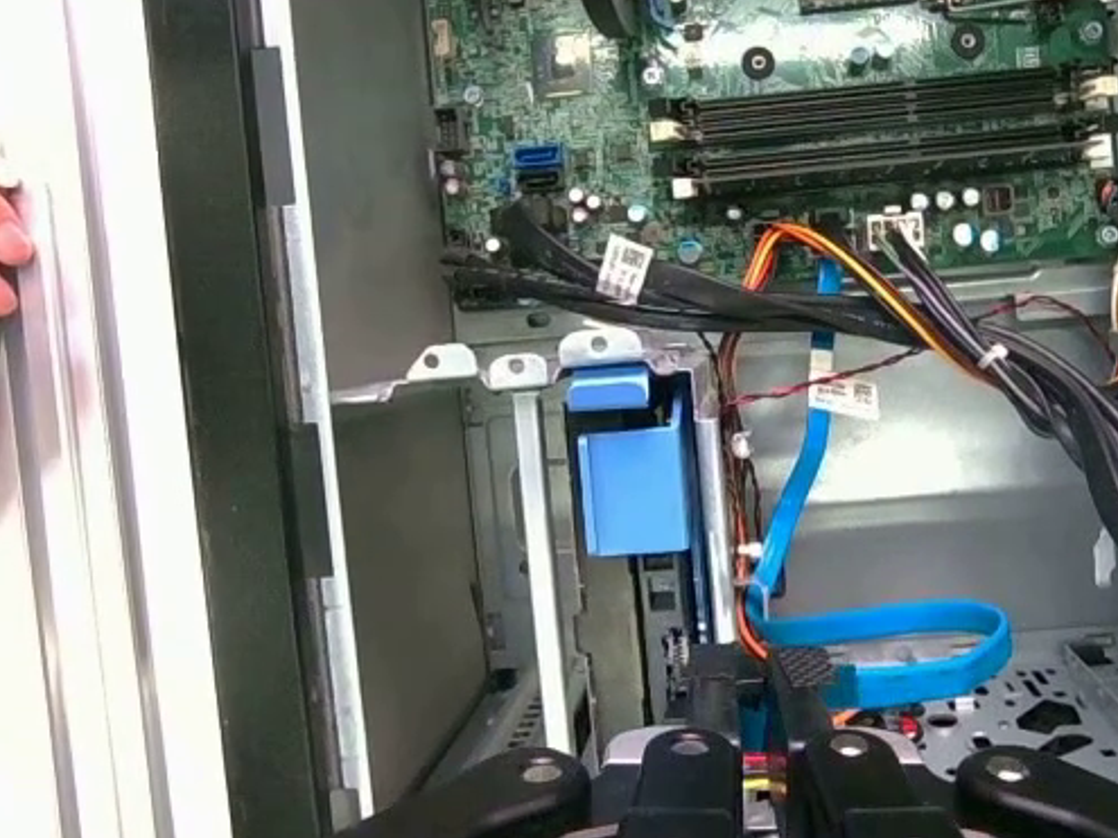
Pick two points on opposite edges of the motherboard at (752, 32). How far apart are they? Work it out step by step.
Real size ≈ 24.4 cm
Edges: (430, 32), (1110, 32)
Apparent size = 1110 - 430 = 680 px
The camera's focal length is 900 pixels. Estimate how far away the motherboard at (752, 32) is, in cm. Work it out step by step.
Distance = focal length · real size / apparent size = 900 · 24.4 / 680 = 32.3 cm
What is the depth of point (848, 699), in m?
0.16
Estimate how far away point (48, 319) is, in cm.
36.2
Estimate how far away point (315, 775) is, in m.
0.18
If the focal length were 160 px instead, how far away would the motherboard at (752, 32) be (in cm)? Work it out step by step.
Distance = focal length · real size / apparent size = 160 · 24.4 / 680 = 5.7 cm
